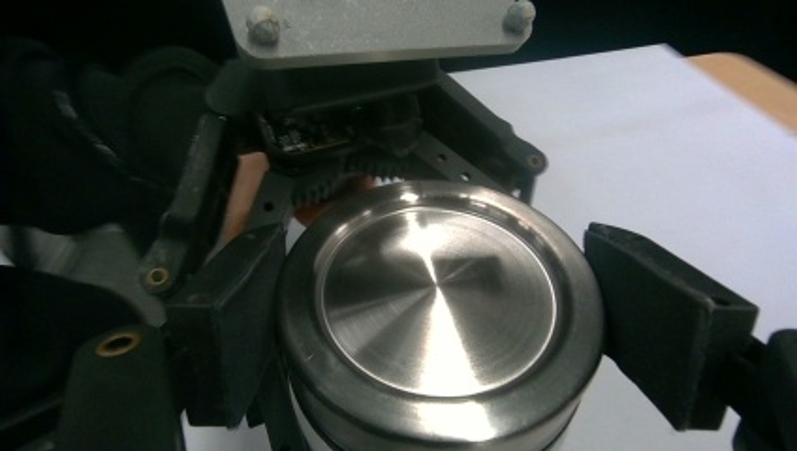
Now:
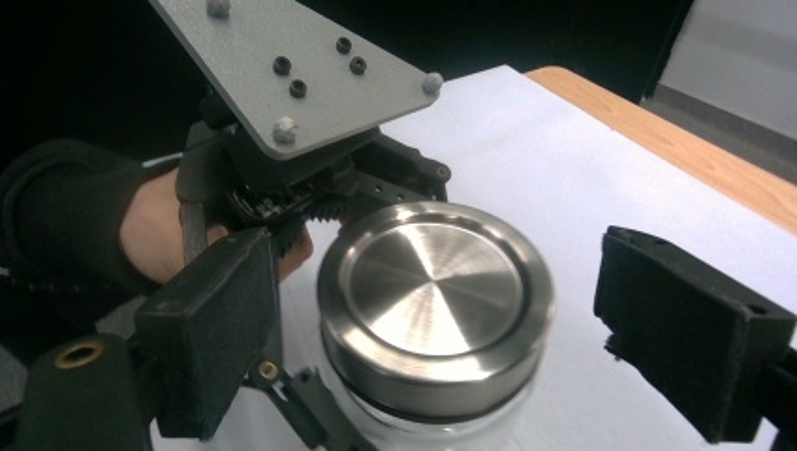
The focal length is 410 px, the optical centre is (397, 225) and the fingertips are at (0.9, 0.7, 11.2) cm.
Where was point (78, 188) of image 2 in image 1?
[182, 94]
